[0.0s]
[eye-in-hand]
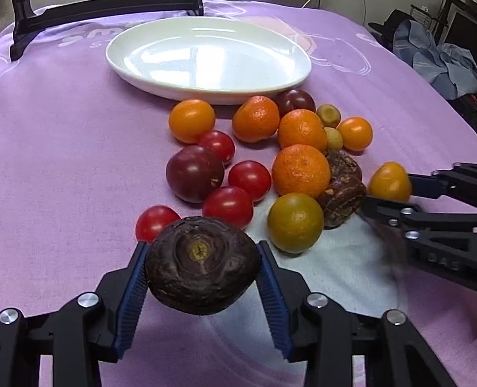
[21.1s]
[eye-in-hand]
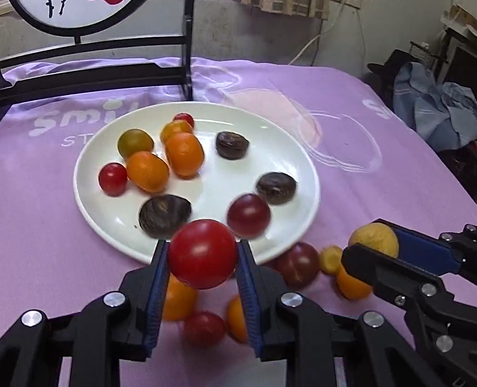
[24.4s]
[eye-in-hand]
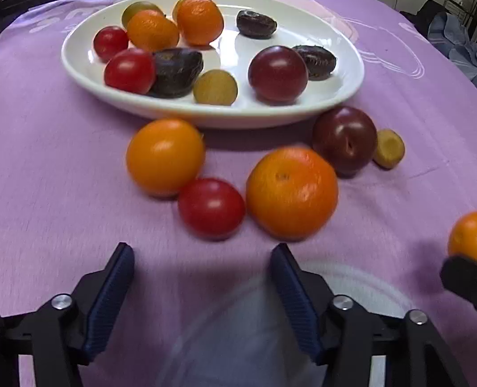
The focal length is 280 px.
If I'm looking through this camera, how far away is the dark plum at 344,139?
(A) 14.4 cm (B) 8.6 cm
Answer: A
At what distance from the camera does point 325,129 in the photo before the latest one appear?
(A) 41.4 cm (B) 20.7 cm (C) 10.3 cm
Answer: A
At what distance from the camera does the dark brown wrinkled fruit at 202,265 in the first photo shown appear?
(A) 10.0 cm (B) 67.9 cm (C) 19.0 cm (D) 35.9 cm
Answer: A
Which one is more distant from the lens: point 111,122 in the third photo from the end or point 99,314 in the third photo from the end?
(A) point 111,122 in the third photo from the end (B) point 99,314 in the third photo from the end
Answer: A
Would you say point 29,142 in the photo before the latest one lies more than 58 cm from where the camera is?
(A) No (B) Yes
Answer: A
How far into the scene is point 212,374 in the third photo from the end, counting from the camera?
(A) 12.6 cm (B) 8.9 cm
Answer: A
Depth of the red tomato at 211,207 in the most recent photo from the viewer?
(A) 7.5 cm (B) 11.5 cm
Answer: B
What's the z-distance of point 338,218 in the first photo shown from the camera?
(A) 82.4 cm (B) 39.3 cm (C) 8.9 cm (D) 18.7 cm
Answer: D
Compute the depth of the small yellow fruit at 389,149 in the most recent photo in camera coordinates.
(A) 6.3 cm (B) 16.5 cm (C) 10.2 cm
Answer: B
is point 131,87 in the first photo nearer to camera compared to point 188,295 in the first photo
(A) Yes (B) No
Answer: B
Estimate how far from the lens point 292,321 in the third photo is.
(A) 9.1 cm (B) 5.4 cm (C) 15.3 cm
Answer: A
